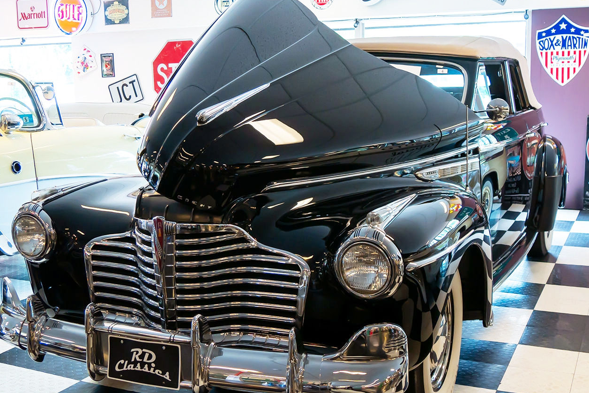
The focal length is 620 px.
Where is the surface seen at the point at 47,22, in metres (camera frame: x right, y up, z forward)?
(-3.76, 2.64, 9.46)

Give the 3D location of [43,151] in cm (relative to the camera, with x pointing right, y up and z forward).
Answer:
(-148, 27, 368)

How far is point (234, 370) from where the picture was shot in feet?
5.27

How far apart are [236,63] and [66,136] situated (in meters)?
2.12

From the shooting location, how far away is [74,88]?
9534mm

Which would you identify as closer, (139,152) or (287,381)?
(287,381)

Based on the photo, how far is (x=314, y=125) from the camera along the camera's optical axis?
1960mm

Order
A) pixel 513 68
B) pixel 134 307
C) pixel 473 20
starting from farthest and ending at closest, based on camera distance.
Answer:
1. pixel 473 20
2. pixel 513 68
3. pixel 134 307

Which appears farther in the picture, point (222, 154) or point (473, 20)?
point (473, 20)

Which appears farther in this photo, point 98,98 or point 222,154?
point 98,98

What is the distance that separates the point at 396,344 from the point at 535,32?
587 centimetres

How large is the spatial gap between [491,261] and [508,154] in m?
0.95

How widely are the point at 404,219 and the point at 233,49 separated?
905 mm

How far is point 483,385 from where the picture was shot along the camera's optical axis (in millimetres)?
2324

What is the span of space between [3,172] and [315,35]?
206 cm

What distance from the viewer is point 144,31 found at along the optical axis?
29.1ft

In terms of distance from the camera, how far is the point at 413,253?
5.32 feet

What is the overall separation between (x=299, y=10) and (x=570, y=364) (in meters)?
1.76

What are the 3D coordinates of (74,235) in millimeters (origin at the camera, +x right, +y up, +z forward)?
(-714, -126, 2012)

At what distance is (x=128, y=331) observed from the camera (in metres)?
1.73

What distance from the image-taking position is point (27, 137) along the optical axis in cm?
365

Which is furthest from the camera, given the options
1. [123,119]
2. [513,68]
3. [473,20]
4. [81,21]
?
[81,21]

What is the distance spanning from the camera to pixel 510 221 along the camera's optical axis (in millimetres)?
3067
